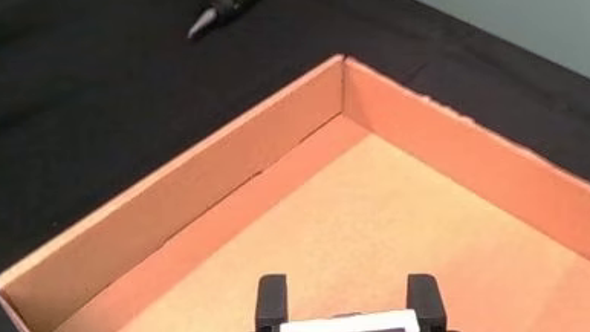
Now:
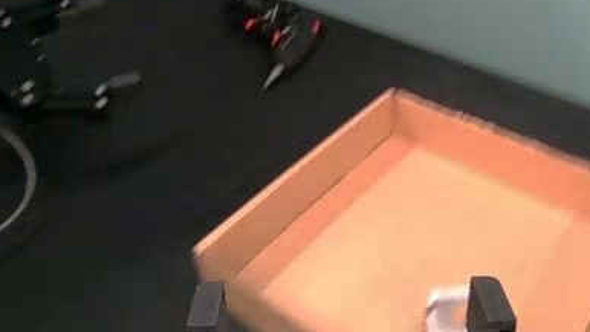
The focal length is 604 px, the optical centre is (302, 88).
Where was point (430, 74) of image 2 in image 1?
[409, 31]
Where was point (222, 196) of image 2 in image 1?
[93, 186]
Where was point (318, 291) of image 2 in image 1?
out of view
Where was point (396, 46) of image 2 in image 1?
out of view
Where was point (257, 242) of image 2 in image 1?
[111, 266]
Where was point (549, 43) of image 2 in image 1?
[573, 0]
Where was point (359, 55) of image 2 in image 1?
[323, 1]
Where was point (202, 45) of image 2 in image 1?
out of view
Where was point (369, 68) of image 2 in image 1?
[331, 18]
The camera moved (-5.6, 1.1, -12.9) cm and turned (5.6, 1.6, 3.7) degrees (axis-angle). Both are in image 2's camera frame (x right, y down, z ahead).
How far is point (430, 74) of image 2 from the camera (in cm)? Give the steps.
Match in image 1: (409, 31)
Lens distortion: small
Without the rotation = (409, 31) rotated by (-5.6, -1.6, -3.7) degrees = (389, 84)
Shift in x = 389 - 430 = -41 px
Pixels from centre = 389 - 302 = 87 px
Depth = (focal length * move right - pixels from centre * move ahead) / shift = (604 * (-5.6) - 87 * (-12.9)) / (-41) = (-3382.4 - (-1122.3)) / (-41) = -2260.1 / (-41) = 55.1 cm
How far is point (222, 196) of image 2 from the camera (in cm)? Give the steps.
Match in image 1: (93, 186)
Lens distortion: small
Without the rotation = (93, 186) rotated by (-5.6, -1.6, -3.7) degrees = (78, 263)
Shift in x = 78 - 222 = -144 px
Pixels from centre = 78 - 302 = -224 px
Depth = (focal length * move right - pixels from centre * move ahead) / shift = (604 * (-5.6) - (-224) * (-12.9)) / (-144) = (-3382.4 - 2889.6) / (-144) = -6272 / (-144) = 43.6 cm
